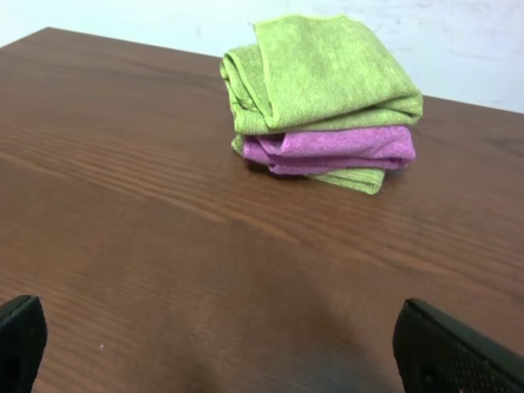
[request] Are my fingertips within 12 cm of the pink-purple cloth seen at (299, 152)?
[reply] no
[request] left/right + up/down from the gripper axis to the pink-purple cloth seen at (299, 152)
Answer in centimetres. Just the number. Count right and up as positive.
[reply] 7.0, -4.9
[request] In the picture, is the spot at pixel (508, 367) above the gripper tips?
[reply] no
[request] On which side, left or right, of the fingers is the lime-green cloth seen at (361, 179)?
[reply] right
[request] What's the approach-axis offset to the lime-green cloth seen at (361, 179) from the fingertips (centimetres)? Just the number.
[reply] 25.4
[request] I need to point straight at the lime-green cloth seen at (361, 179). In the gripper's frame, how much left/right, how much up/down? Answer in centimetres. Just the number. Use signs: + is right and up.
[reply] 13.7, -8.5
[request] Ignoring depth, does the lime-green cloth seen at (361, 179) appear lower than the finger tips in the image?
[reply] no
